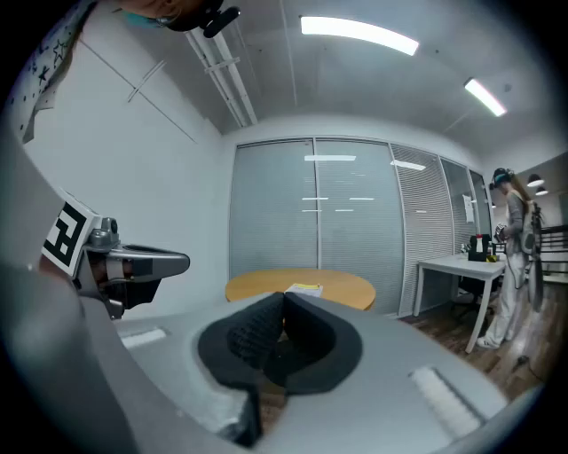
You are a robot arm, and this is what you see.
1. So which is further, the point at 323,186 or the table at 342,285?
the point at 323,186
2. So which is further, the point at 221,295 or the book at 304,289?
the point at 221,295
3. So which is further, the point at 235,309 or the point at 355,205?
the point at 355,205
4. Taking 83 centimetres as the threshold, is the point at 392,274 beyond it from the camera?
yep
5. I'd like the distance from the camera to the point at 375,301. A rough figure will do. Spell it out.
one hundred thirty-one centimetres
